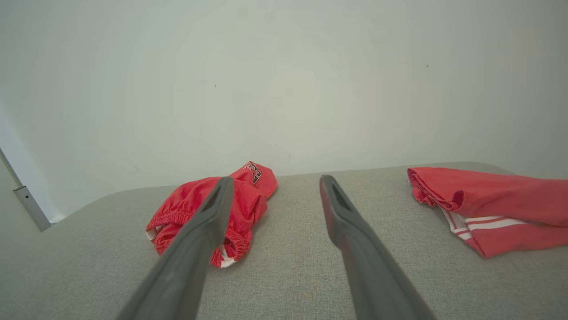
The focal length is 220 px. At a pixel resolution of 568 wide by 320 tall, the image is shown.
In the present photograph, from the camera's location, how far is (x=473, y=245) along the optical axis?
23.5 centimetres

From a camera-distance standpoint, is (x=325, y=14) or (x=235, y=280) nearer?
(x=235, y=280)

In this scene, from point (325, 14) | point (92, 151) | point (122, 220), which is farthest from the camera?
point (92, 151)

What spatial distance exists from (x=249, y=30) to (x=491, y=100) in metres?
0.636

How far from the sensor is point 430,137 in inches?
22.75

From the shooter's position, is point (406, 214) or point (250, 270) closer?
point (250, 270)

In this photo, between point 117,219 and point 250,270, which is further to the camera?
point 117,219

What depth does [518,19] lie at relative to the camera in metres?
0.445

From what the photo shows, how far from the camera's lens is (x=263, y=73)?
0.595 m

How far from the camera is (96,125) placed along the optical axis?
76.3cm

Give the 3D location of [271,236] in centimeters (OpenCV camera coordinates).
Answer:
(-1.8, 8.7, 31.7)

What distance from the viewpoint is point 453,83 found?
1.711 feet

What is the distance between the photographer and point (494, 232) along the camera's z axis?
0.236 metres

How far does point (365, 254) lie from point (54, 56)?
110.6cm

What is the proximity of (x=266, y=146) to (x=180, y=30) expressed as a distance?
15.53 inches

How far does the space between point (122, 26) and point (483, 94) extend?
0.999m

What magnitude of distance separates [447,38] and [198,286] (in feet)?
2.256

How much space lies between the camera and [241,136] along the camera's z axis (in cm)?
67.8

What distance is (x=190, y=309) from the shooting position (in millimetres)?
62

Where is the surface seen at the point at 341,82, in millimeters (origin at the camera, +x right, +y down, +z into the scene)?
(152, -246, 568)

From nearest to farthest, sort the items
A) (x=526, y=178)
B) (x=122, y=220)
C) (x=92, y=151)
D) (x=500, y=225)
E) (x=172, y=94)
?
(x=500, y=225), (x=526, y=178), (x=122, y=220), (x=172, y=94), (x=92, y=151)

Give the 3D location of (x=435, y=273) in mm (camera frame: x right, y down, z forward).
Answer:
(159, 102, 223)

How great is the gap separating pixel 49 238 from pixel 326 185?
0.641 m
